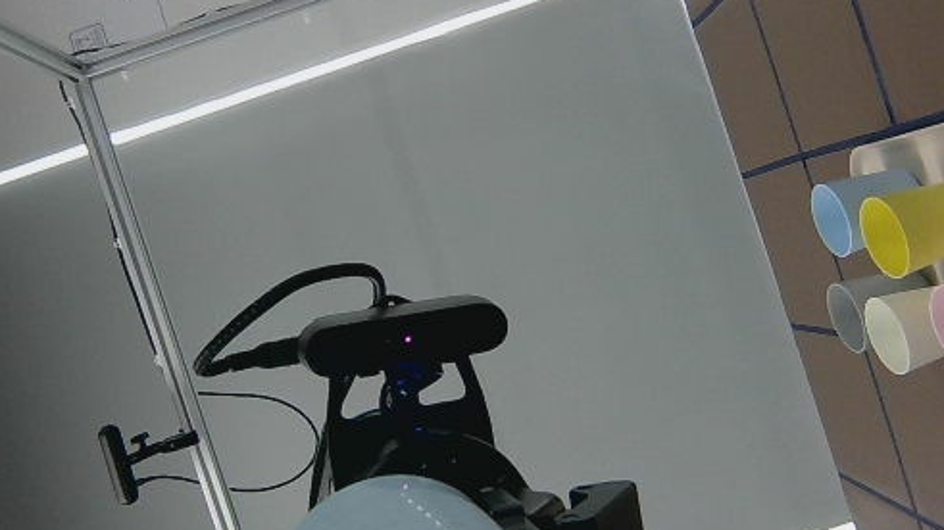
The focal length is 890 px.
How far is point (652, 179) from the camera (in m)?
2.528
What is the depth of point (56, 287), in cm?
254.8
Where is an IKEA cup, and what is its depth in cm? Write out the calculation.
Pixel: (914, 229)
Edge pixels: (912, 190), (941, 258)
Span in the image = sqrt((941 - 912)^2 + (258 - 190)^2) = 74 px
Actual span ≈ 6.6 cm
Depth = focal length * actual span / span in the image = 890 * 6.6 / 74 = 79.4 cm
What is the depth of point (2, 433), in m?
2.558
